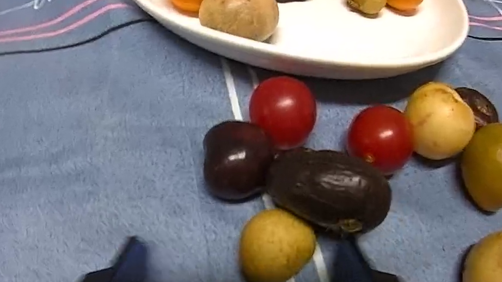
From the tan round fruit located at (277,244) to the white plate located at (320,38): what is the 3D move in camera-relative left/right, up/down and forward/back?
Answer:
right: 3.8 centimetres, up: 10.1 centimetres, forward: 9.1 centimetres
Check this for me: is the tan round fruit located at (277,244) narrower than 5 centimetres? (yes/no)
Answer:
yes
